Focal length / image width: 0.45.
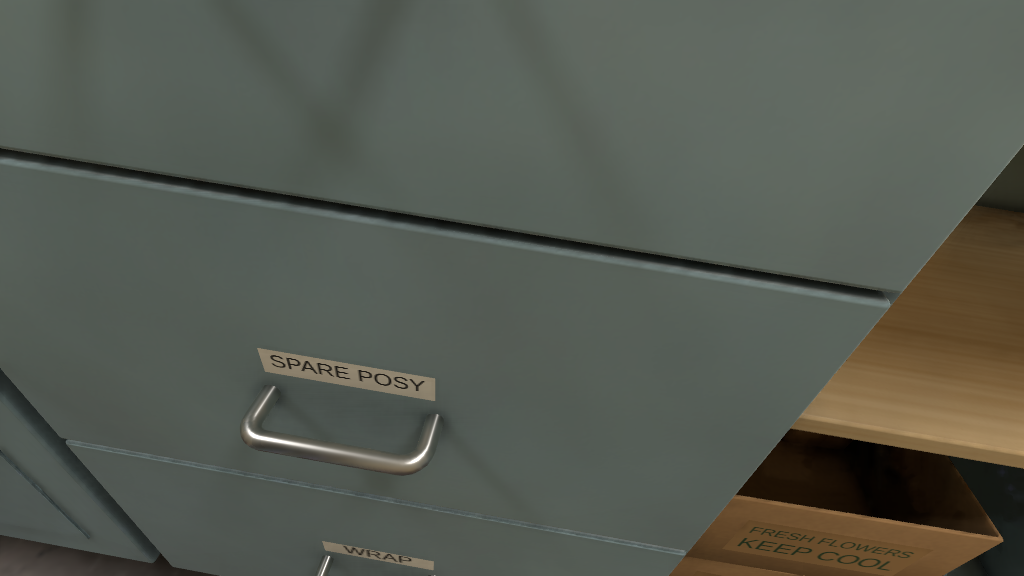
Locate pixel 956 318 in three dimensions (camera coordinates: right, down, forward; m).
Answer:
(0.372, 0.026, 0.398)

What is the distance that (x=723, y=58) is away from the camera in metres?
0.146

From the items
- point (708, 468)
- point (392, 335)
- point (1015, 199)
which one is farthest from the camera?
point (1015, 199)

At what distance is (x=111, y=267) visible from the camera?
23.7 centimetres

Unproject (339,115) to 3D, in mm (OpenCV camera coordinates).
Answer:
(-63, -63, 173)

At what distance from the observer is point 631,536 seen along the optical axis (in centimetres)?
34.2

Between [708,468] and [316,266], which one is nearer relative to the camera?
[316,266]

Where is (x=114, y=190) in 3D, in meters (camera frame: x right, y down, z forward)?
(-0.173, -0.042, 0.207)

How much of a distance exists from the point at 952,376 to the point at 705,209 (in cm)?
31.0

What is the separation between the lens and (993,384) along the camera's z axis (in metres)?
0.341

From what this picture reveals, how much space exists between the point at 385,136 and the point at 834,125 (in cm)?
15.3

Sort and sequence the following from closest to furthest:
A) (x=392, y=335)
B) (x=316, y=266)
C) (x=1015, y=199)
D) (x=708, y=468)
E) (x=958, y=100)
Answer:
(x=958, y=100) → (x=316, y=266) → (x=392, y=335) → (x=708, y=468) → (x=1015, y=199)

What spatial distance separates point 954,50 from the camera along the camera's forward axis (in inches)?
5.40

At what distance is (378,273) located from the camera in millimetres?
218

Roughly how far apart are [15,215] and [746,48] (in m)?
0.317

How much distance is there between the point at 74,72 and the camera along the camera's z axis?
0.576 feet

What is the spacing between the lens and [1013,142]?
15.0cm

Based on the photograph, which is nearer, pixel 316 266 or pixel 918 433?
pixel 316 266

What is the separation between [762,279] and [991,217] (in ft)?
1.962

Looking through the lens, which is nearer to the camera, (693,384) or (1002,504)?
(693,384)

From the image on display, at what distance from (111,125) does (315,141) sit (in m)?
0.084

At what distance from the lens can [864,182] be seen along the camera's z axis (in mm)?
164

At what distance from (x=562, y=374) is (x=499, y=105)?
0.138 m
